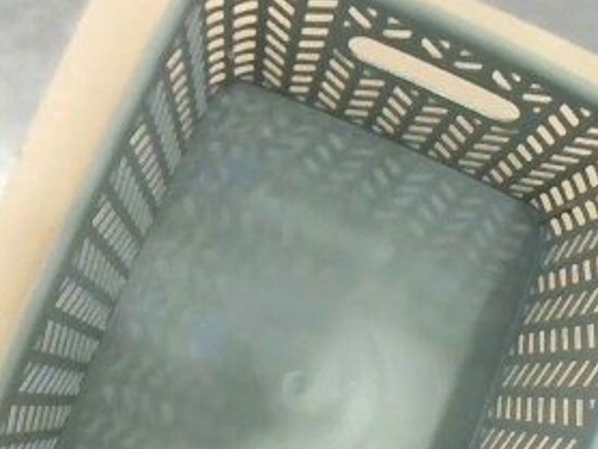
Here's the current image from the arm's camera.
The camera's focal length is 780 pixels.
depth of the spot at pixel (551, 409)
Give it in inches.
13.1 inches
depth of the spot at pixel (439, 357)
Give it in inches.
15.9 inches
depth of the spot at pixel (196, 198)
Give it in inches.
16.0 inches
